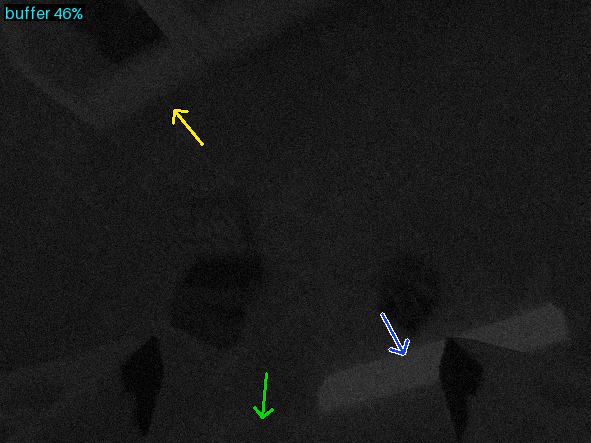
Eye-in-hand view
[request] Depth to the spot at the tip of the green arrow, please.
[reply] 310 millimeters
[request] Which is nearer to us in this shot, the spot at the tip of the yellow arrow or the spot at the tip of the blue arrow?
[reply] the spot at the tip of the blue arrow
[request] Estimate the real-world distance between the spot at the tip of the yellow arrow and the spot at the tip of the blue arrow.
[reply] 264 millimeters
